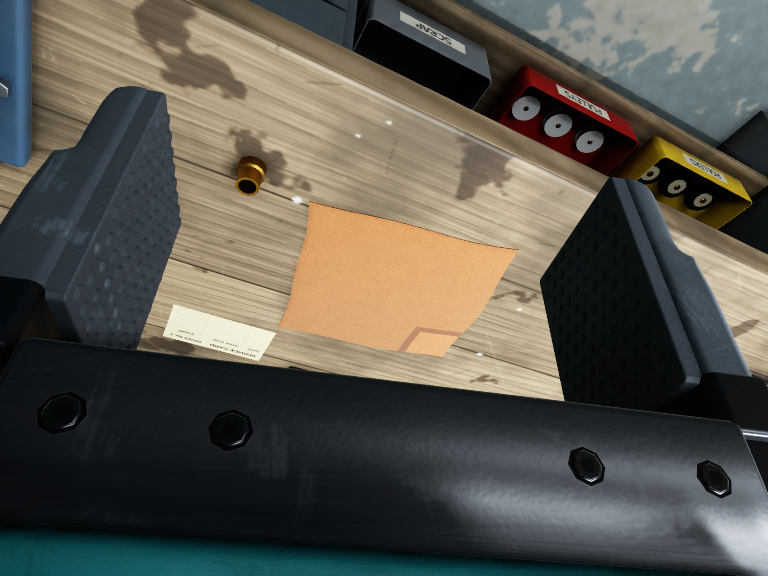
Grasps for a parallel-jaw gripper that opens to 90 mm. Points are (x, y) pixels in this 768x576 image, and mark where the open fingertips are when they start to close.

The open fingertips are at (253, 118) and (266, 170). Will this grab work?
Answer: No

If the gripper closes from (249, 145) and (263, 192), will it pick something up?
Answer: Yes

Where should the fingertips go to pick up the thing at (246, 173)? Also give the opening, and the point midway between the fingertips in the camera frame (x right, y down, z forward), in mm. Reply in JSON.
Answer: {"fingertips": [[224, 161], [277, 178]], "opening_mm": 47, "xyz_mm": [-117, -104, 486]}

